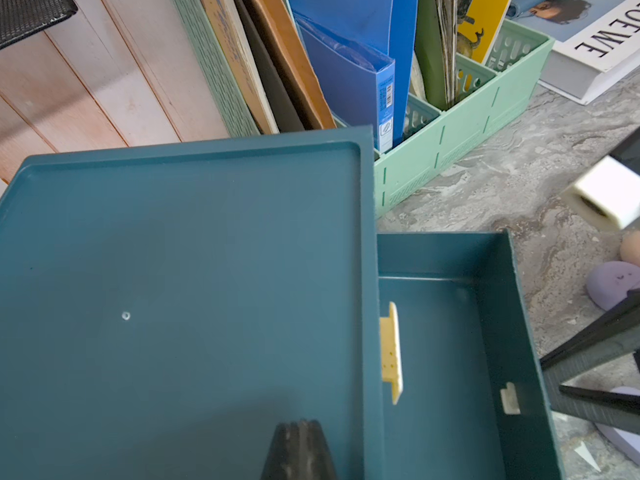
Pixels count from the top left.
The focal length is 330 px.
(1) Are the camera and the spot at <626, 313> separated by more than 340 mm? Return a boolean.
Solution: False
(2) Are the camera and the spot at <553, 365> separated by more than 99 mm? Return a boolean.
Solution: True
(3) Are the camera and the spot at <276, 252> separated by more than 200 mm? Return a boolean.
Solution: False
